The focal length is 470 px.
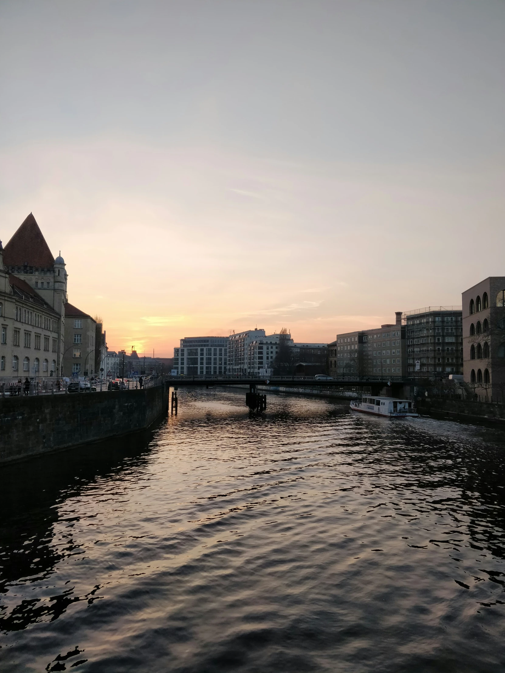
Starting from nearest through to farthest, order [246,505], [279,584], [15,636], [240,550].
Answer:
[15,636] < [279,584] < [240,550] < [246,505]

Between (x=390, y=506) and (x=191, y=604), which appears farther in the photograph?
(x=390, y=506)

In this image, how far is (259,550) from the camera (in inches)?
706

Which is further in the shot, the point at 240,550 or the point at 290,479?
the point at 290,479

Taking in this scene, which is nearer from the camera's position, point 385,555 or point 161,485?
point 385,555

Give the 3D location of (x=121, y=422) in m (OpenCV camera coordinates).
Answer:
(-13.34, 8.75, 47.97)

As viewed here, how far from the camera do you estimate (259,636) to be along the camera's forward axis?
1233 cm

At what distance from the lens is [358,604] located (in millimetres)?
14008

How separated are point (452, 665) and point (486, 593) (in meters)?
4.48

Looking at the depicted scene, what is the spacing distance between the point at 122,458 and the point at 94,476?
22.3 ft

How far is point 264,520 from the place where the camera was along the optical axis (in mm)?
21500

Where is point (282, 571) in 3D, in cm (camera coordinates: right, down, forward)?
(101, 804, 1616)

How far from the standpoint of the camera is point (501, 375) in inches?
2709

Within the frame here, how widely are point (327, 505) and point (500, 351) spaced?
184ft

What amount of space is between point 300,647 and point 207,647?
2315mm

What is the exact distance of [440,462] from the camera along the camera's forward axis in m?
35.8

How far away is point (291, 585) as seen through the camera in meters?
15.1

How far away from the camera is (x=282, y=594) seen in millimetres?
14531

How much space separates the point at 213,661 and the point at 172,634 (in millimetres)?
1558

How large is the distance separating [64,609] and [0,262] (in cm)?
5133

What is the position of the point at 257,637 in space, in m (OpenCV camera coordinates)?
(0.13, 7.83, 12.26)

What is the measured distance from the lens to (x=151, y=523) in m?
20.8

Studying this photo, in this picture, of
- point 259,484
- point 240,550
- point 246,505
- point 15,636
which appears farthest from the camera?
point 259,484
